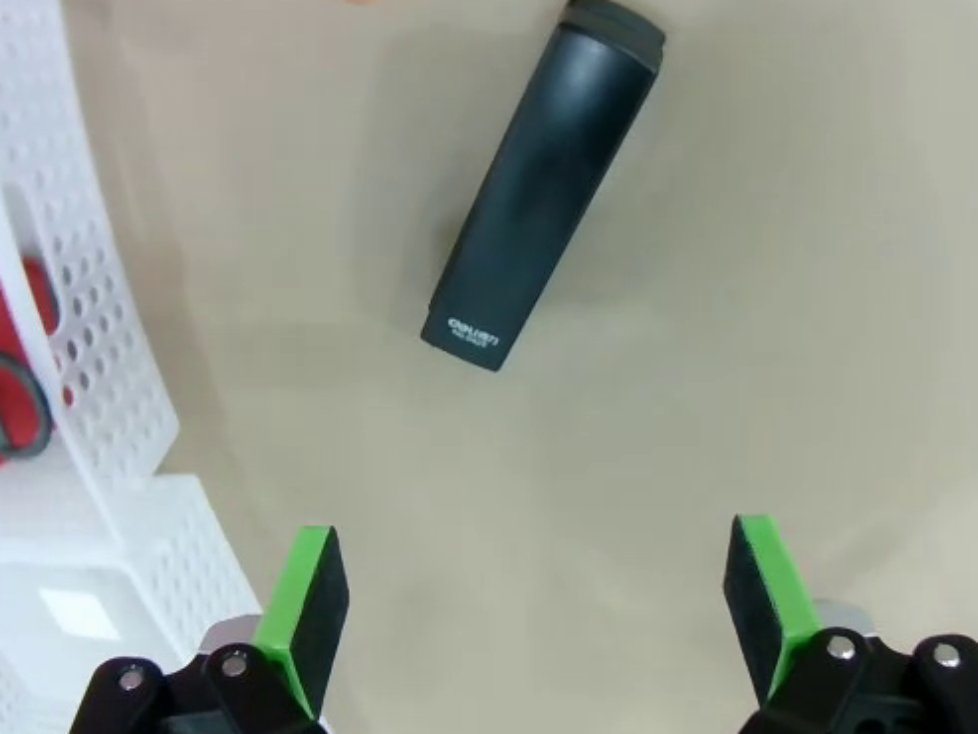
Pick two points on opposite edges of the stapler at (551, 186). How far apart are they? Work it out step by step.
Actual span: about 2.8 cm
Endpoints: (493, 159), (587, 204)
Apparent span = sqrt((587 - 493)^2 + (204 - 159)^2) = 104 px
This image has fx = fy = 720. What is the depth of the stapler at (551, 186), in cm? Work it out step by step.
Distance = focal length * actual span / apparent span = 720 * 2.8 / 104 = 19.4 cm
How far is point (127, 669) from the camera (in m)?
0.085
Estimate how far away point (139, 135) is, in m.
0.236
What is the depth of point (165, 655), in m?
0.351
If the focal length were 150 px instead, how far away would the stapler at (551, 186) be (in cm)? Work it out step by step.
Distance = focal length * actual span / apparent span = 150 * 2.8 / 104 = 4.0 cm
